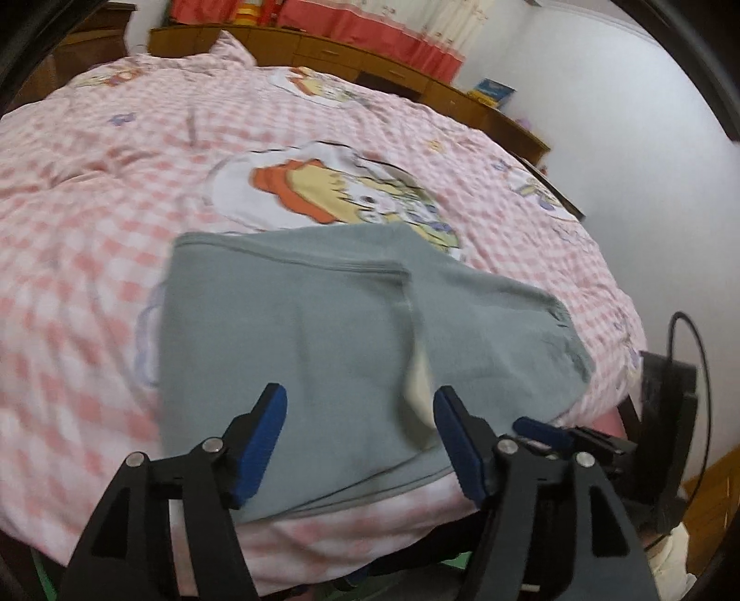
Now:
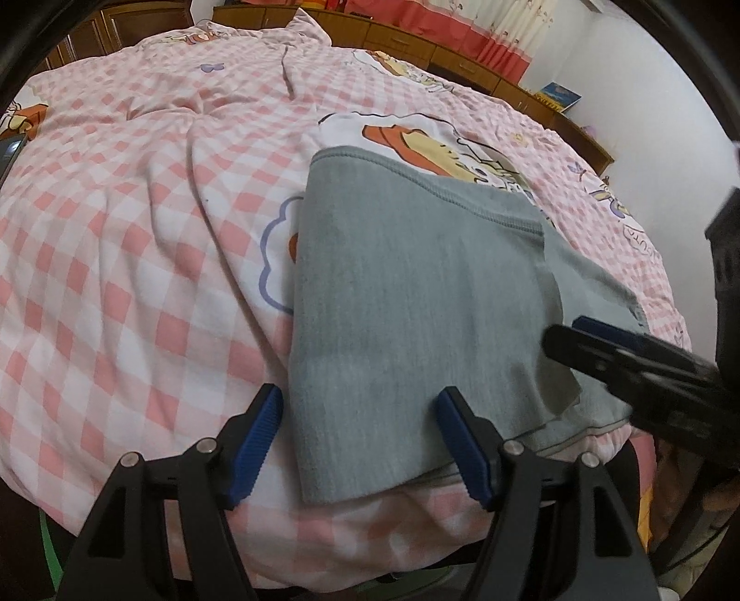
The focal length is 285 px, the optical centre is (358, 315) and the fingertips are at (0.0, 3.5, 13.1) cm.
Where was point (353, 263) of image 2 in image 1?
[192, 348]
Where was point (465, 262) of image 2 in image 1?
[305, 324]
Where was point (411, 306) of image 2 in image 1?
[247, 377]
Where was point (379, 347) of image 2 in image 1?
[215, 417]
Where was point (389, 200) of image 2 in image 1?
[227, 280]
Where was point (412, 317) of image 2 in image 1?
[247, 387]
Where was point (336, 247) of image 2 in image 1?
[178, 335]
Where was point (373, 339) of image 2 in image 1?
[209, 410]
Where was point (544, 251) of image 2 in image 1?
[409, 287]
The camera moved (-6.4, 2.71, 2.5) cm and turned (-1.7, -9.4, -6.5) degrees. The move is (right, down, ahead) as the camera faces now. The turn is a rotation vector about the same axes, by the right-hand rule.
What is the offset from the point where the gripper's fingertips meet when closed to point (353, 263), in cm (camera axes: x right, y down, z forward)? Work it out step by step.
Same point in image 1: (192, 348)
Lens distortion: too large to triangulate
Depth ≈ 12.1 cm
Right of the camera = (x - centre x) × depth / focal length = (353 - 358) × 12.1 / 285 = -0.2 cm
Down from the camera = (y - centre y) × depth / focal length = (263 - 315) × 12.1 / 285 = -2.2 cm
Offset = (right, down, depth) - fingertips = (-0.2, -2.2, 12.1) - (0.0, 3.5, 13.1) = (-0.2, -5.7, -1.0) cm
Between the fingers? no
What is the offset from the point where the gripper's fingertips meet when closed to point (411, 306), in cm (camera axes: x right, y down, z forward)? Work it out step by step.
Same point in image 1: (247, 377)
Lens distortion: too large to triangulate
Depth ≈ 12.7 cm
Right of the camera = (x - centre x) × depth / focal length = (411 - 358) × 12.7 / 285 = 2.4 cm
Down from the camera = (y - centre y) × depth / focal length = (306 - 315) × 12.7 / 285 = -0.4 cm
Offset = (right, down, depth) - fingertips = (2.4, -0.4, 12.7) - (0.0, 3.5, 13.1) = (2.4, -3.9, -0.4) cm
Between the fingers? no
